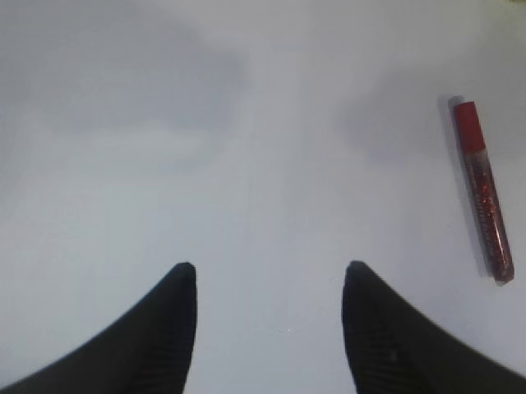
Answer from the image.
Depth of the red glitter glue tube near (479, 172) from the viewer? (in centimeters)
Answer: roughly 26.9 cm
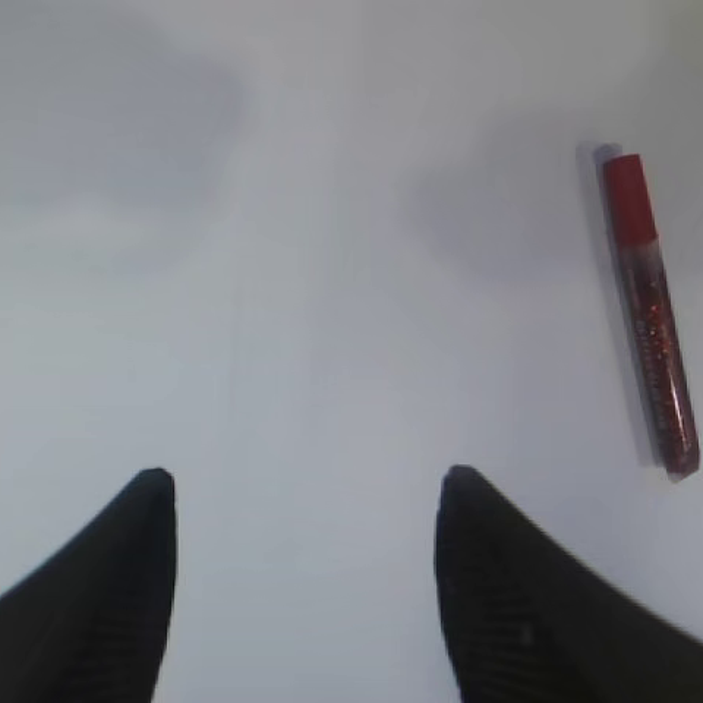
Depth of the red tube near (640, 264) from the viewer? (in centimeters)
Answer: roughly 26.9 cm
